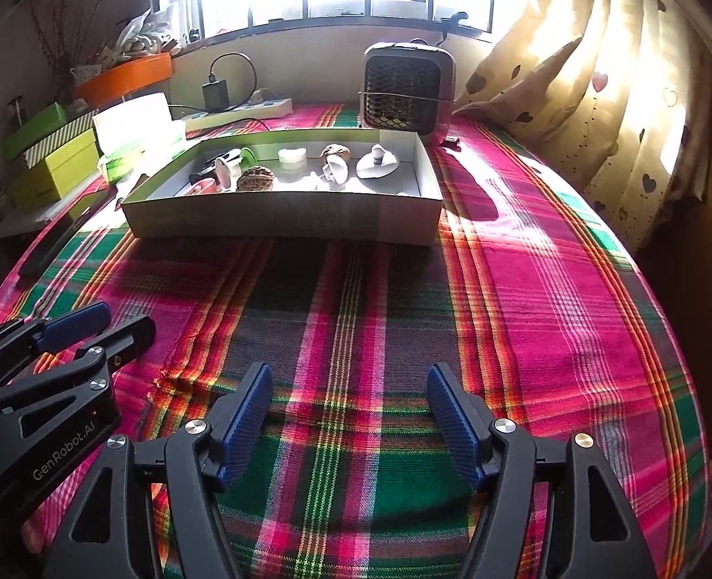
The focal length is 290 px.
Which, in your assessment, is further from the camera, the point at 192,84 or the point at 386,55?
the point at 192,84

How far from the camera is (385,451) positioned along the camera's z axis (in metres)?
0.100

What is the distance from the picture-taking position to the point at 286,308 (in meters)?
0.150

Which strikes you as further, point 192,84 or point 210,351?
point 192,84

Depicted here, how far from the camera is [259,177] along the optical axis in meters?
0.208

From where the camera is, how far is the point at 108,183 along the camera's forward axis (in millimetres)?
279

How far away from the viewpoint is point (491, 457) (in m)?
0.065

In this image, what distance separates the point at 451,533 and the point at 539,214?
262mm

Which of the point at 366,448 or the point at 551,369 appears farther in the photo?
the point at 551,369

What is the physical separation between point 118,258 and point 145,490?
20.7cm

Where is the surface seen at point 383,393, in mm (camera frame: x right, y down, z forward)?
(12, 44, 118)

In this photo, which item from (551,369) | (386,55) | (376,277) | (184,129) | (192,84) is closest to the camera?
(551,369)

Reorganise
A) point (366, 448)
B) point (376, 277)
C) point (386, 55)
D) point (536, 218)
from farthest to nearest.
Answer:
point (386, 55)
point (536, 218)
point (376, 277)
point (366, 448)

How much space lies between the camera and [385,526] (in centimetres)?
7.9

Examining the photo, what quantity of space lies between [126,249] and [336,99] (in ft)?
1.890

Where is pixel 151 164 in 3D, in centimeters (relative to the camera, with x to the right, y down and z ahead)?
(-26.7, -16.7, 28.9)

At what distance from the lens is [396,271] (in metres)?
0.170

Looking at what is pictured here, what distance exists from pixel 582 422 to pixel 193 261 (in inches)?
9.81

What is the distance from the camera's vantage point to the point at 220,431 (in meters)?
0.067

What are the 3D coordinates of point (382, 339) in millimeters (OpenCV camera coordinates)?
(13, 24, 138)

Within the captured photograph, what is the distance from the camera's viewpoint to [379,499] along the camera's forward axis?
0.284ft

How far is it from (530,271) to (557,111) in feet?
1.760

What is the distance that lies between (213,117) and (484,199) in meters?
0.507
